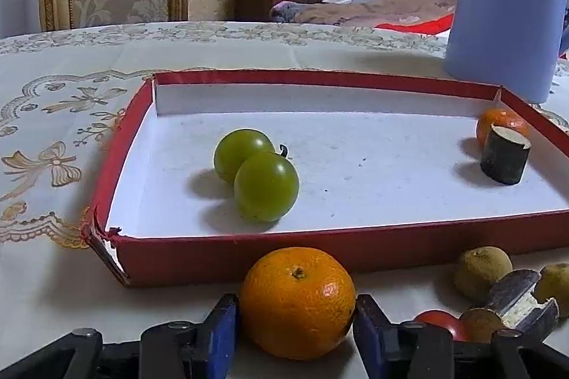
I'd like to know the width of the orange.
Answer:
4.0 cm
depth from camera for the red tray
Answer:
18.8 cm
